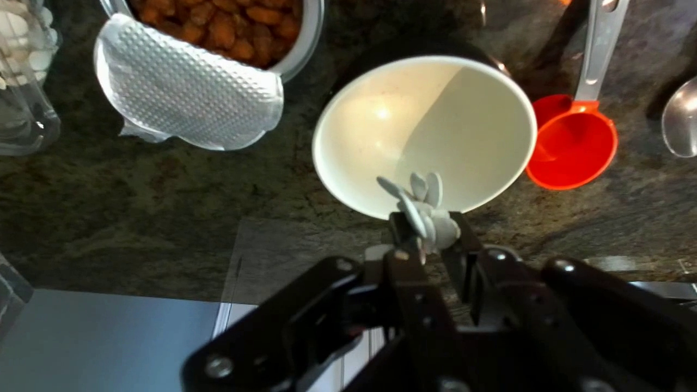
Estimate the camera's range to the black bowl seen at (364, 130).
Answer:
~246 mm
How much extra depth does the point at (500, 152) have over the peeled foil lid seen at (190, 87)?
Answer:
~46 mm
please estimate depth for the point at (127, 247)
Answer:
~405 mm
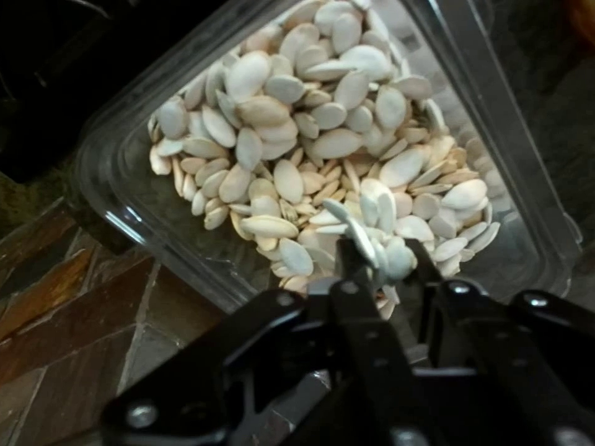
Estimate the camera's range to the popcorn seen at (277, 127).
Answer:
~173 mm
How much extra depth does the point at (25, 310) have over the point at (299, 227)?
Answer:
~114 mm
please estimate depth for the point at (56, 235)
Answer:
~388 mm
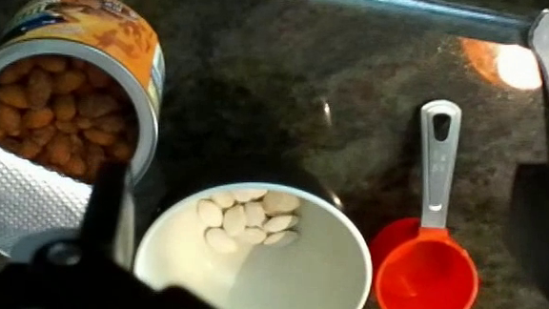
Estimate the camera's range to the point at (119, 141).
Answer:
~314 mm
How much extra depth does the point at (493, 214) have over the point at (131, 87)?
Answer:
~132 mm
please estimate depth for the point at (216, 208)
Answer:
~378 mm
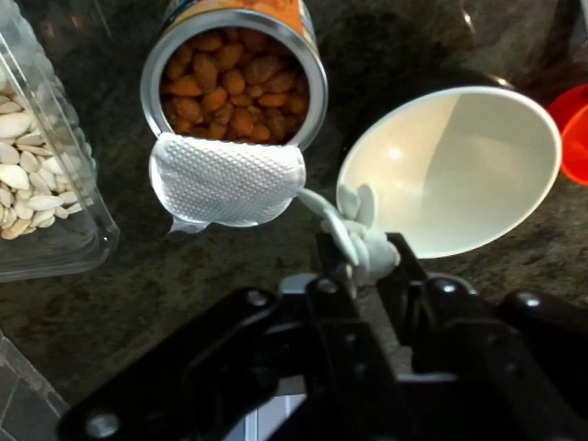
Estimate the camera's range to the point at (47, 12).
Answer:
~252 mm
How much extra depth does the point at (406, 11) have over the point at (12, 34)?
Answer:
~37 mm
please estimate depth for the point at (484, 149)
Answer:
~296 mm
